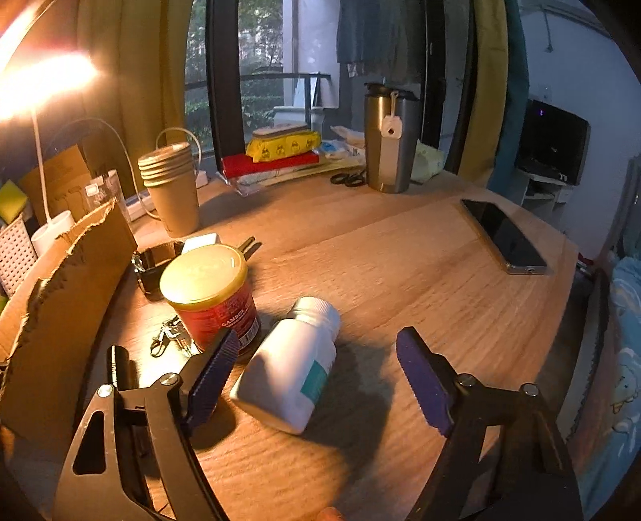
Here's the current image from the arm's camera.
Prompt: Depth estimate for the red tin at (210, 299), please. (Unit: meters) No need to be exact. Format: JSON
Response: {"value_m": 0.12}

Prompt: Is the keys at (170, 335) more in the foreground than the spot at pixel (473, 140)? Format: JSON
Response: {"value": true}

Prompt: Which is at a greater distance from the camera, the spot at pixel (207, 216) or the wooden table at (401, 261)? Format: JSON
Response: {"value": "spot at pixel (207, 216)"}

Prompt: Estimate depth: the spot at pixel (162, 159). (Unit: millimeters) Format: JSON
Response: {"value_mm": 218}

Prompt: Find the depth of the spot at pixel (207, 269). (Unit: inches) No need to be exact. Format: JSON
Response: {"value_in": 5}

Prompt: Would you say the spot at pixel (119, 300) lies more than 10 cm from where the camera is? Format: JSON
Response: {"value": true}

